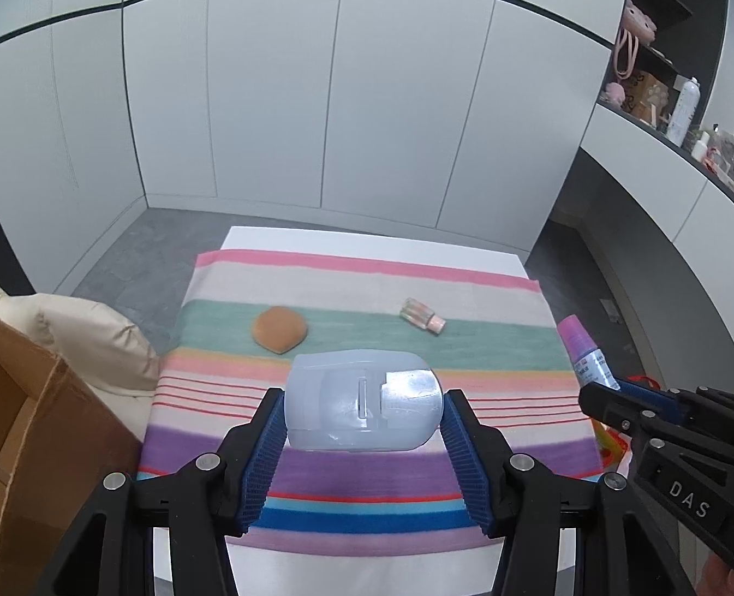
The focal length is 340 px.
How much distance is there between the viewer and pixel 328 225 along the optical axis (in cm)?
136.6

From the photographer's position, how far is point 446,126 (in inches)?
39.86

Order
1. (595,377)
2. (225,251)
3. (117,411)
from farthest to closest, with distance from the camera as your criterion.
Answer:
(225,251) > (117,411) > (595,377)

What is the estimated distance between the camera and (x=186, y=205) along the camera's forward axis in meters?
1.347

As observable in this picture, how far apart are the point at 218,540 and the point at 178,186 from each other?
157.8 cm

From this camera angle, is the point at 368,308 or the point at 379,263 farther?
the point at 379,263

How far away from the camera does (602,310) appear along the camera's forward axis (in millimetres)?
1256

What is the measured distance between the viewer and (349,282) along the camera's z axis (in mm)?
493

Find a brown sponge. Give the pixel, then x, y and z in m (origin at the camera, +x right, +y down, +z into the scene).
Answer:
[278, 329], at (-0.108, 0.039, 0.399)

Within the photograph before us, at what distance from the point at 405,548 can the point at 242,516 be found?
27.8 cm

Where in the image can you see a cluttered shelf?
[692,124]

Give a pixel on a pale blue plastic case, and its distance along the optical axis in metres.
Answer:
(363, 399), 0.108 metres

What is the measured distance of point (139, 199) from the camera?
128.1 cm

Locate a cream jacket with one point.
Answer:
(91, 341)

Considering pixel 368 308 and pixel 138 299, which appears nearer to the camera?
pixel 368 308

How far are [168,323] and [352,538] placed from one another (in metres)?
0.934

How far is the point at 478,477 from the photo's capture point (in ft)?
0.229

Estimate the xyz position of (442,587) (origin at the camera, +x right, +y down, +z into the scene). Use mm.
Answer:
(74, 273, 223)

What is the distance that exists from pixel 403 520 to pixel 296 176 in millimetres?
1208

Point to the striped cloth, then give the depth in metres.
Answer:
(364, 467), 0.308 metres

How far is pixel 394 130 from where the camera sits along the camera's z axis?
1.052 m

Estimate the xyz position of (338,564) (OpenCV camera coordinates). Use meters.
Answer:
(-0.025, 0.243, 0.235)

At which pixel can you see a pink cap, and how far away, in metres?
(436, 325), 0.431 metres
